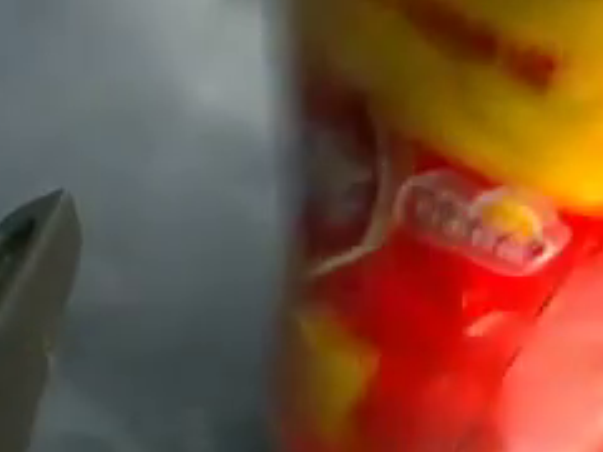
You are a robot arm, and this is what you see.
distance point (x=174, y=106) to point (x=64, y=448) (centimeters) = 12.1
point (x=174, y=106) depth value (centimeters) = 28.3
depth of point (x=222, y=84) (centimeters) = 28.9
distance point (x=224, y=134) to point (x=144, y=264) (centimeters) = 5.5
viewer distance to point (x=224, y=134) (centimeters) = 27.6
